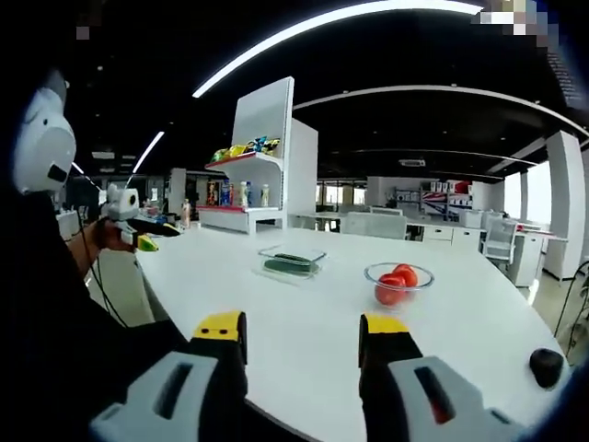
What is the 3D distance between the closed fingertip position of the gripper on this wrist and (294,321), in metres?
0.28

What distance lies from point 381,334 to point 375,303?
39.4 centimetres

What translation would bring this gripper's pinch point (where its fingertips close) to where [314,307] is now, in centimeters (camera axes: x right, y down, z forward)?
(0.8, 14.6, 29.8)

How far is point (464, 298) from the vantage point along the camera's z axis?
394 mm

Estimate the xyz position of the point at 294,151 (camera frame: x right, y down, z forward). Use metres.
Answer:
(-0.203, -1.304, 3.439)

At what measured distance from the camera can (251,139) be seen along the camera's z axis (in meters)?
1.65

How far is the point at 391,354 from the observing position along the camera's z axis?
7.4cm

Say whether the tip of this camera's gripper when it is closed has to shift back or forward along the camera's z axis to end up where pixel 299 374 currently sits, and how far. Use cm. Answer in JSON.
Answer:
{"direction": "forward", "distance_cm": 9.3}

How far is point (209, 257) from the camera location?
703 mm

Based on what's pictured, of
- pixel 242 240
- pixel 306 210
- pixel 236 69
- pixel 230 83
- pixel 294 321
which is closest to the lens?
pixel 294 321

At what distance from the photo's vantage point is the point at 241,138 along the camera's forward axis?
1723 millimetres

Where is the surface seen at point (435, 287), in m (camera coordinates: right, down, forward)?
(0.417, 0.212, 0.494)

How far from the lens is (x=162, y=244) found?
80.2 centimetres

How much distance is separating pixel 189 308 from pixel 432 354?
497 mm

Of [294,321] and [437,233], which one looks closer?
[294,321]

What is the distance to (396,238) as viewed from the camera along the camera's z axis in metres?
1.25

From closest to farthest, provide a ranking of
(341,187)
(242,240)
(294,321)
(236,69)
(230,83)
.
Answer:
(294,321), (242,240), (236,69), (230,83), (341,187)

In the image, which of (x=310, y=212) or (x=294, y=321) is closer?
(x=294, y=321)

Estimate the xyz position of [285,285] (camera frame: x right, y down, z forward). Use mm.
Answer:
(-57, 183, 529)

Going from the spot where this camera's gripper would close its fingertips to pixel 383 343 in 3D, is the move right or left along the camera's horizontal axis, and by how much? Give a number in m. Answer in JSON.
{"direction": "right", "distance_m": 0.031}

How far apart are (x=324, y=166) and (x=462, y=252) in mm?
5529

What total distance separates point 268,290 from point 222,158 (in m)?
1.36

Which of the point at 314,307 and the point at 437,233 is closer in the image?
the point at 314,307

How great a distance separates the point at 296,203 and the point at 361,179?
3.06m

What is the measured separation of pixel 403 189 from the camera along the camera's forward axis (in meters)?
5.71

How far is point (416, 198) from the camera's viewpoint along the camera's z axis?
5520 millimetres

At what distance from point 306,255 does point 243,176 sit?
1.25 meters
